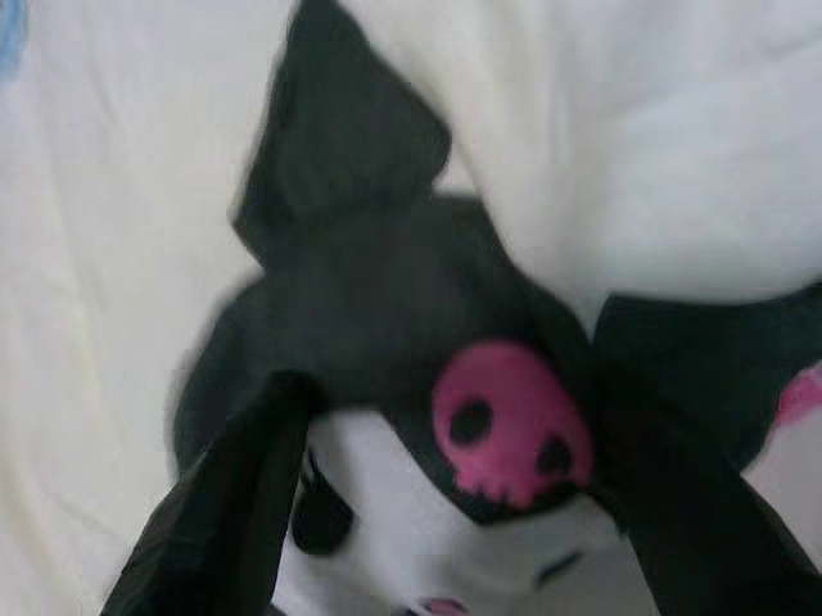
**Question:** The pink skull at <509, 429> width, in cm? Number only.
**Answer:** 2.5

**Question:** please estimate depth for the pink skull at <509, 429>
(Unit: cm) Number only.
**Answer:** 9.1

